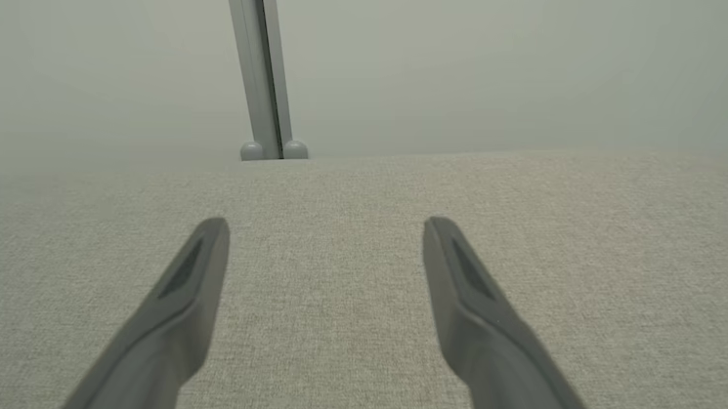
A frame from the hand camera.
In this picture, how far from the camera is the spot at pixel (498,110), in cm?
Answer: 74.2 cm.
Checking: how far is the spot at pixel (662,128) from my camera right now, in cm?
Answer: 75.6 cm.
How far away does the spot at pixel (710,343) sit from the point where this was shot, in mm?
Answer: 249 mm.
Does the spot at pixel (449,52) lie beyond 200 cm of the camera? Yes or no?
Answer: No.
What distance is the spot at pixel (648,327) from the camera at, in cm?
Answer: 25.8 cm.
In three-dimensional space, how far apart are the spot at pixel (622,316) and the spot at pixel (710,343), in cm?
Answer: 3.9 cm.
